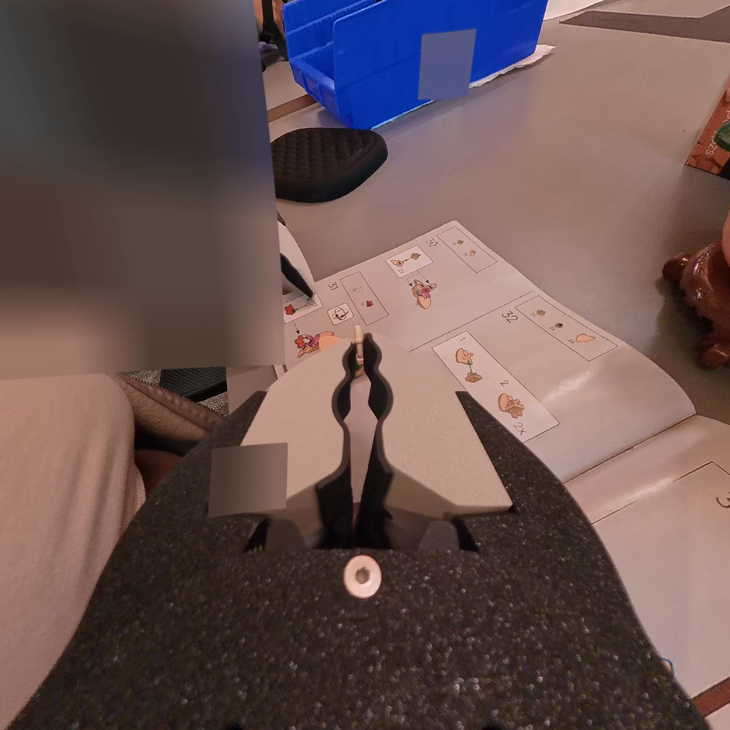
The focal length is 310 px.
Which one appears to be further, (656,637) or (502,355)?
(502,355)

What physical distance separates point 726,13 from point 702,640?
62.4cm

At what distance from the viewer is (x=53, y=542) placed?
116mm

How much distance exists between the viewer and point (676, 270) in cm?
16.9

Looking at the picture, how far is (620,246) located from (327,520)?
0.806ft

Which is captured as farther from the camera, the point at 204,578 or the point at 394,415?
the point at 394,415

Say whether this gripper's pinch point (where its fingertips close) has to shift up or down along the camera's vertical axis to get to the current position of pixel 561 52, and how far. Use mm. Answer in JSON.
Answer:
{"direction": "up", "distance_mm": 392}

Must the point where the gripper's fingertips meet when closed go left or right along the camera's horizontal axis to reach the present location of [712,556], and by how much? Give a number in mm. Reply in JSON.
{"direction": "right", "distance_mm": 128}

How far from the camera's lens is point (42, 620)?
0.102 metres

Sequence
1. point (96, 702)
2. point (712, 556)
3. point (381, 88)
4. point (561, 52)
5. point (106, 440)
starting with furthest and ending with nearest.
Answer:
point (561, 52) → point (381, 88) → point (106, 440) → point (712, 556) → point (96, 702)

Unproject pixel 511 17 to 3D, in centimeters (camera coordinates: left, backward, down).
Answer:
(-17.2, -36.1, -40.9)

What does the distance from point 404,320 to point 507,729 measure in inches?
7.33

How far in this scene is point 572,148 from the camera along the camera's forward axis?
10.76 inches

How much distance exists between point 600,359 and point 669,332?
4.2 cm

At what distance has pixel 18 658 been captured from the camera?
93 millimetres

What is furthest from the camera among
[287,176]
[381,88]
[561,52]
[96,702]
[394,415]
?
[561,52]

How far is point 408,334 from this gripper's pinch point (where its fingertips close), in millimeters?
65

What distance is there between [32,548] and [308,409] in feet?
0.387

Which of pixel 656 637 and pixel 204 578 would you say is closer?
pixel 204 578

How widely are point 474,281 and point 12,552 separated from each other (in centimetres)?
25.6

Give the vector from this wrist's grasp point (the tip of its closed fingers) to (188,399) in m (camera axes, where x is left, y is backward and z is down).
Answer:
(0.163, -0.144, 0.043)

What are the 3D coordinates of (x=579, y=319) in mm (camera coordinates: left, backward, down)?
(-123, -176, -26)

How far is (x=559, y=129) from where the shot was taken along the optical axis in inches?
11.65

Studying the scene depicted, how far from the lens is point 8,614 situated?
0.316ft

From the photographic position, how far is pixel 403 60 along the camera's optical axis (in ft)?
1.148

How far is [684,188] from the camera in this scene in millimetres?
215

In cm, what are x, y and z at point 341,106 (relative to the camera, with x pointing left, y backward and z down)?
(2.7, -36.1, -30.5)
